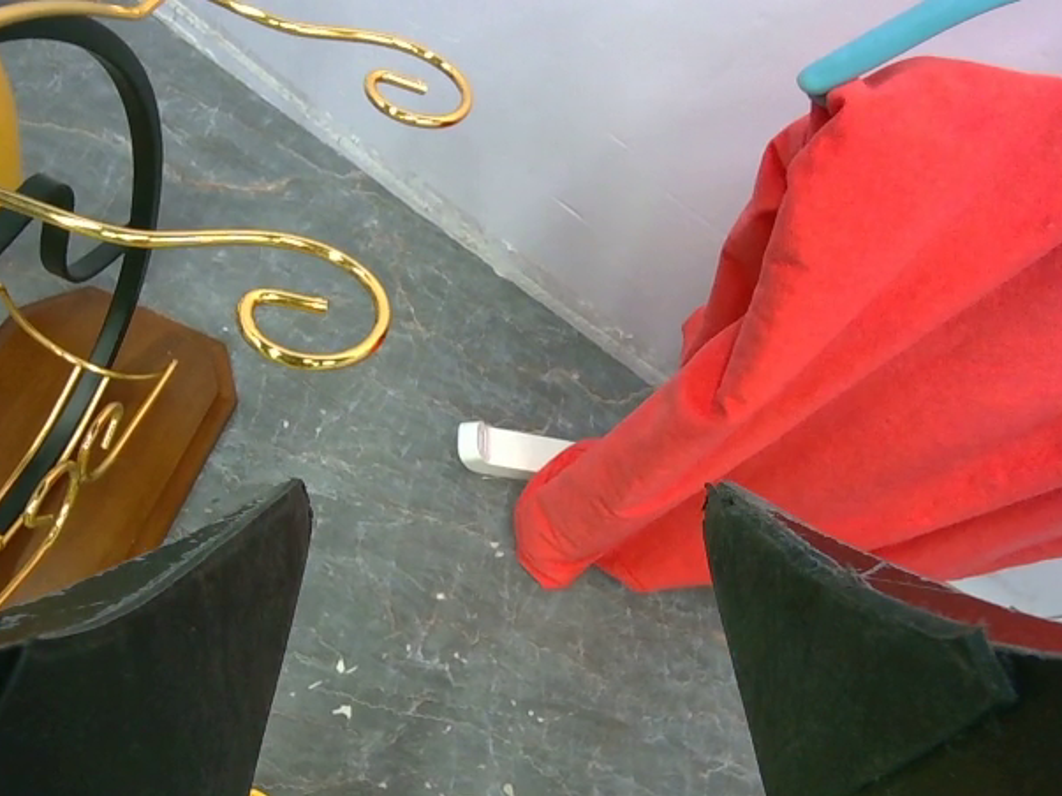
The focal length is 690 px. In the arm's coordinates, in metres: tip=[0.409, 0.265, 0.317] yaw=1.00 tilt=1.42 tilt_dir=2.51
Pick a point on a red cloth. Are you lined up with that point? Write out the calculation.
Red cloth: pixel (941, 150)
Spot straight below the gripper: (301, 694)
Error right in the image ≈ 0.116 m
Error up in the image ≈ 0.109 m
Image right, in the arm's axes = (cos(yaw), sin(yaw)) = (cos(1.00), sin(1.00)) = (0.540, 0.841)
Image up, in the arm's axes = (-sin(yaw), cos(yaw)) = (-0.841, 0.540)
Move = error right · image right + error up · image up = 0.116 · (0.540, 0.841) + 0.109 · (-0.841, 0.540) = (-0.029, 0.156) m
New position = tip + move = (0.409, 0.265) + (-0.029, 0.156) = (0.380, 0.421) m
Length of the move = √((-0.029)² + 0.156²) = 0.159 m
Lined up (within 0.02 m)? 0.159 ≥ 0.02, so no
